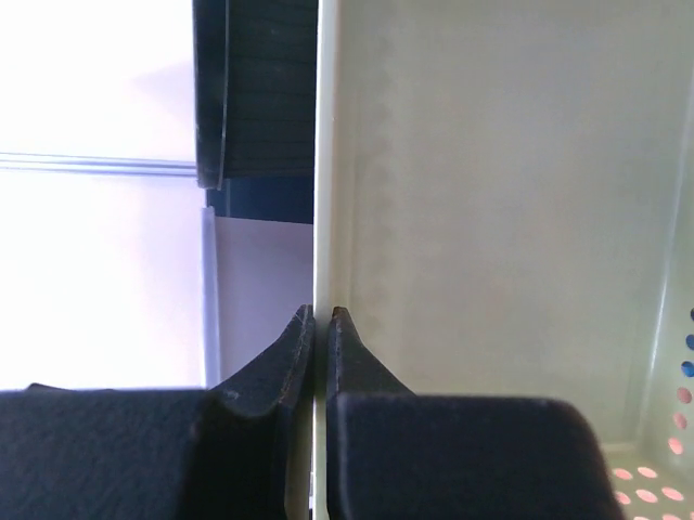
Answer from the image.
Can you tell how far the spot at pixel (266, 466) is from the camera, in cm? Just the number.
5.4
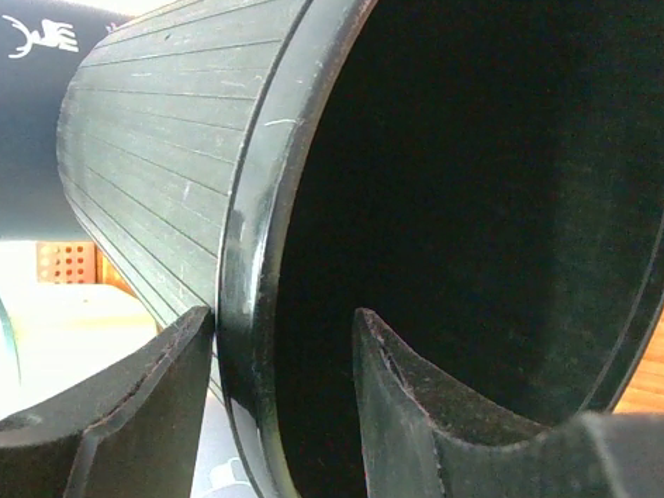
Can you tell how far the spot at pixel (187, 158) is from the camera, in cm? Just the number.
16.0
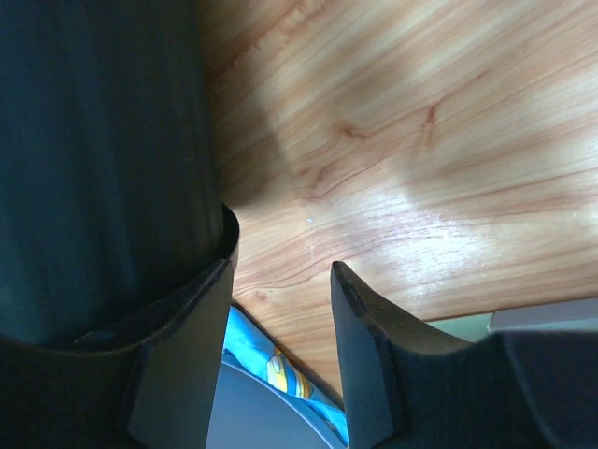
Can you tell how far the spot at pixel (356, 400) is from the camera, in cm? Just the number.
9.2
